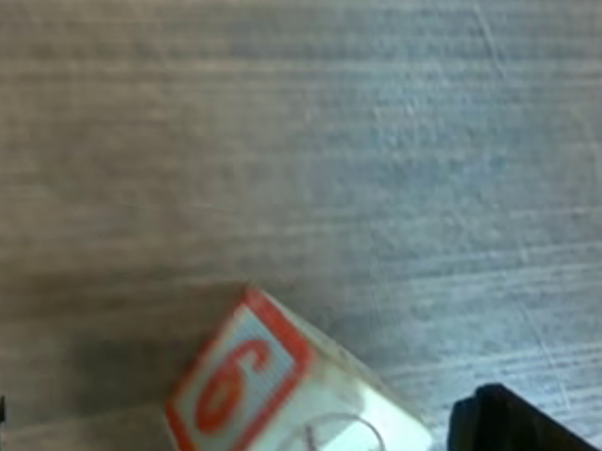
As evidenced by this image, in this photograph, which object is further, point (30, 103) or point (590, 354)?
point (590, 354)

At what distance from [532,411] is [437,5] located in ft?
0.253

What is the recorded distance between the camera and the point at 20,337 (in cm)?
11.4

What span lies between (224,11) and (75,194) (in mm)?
39

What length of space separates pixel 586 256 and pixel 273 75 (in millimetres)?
89

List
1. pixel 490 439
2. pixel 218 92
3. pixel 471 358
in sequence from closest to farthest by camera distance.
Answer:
pixel 490 439 → pixel 218 92 → pixel 471 358

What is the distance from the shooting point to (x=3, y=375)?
114 millimetres

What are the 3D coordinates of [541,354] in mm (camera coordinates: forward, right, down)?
(167, 55, 29)

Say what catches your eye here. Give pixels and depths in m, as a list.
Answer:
- pale cube (298,428): 0.106 m

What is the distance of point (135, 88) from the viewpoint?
0.362 feet

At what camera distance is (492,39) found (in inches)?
5.41

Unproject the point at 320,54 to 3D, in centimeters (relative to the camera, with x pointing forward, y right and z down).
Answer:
(12.3, 0.3, -3.1)

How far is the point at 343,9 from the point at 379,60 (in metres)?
0.012

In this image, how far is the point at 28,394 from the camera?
0.385ft

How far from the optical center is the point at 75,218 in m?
0.112

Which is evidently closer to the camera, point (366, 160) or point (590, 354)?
point (366, 160)

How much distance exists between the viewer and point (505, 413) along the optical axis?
3.55 inches

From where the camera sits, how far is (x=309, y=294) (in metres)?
0.136
